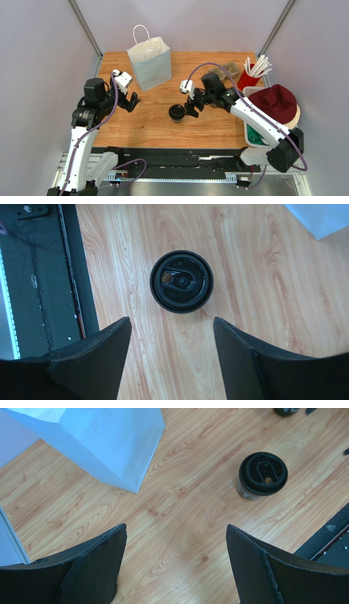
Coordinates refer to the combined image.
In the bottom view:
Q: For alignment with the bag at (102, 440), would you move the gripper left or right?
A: left
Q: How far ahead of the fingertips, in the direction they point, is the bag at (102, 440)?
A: Roughly 17.8 centimeters ahead of the tips.
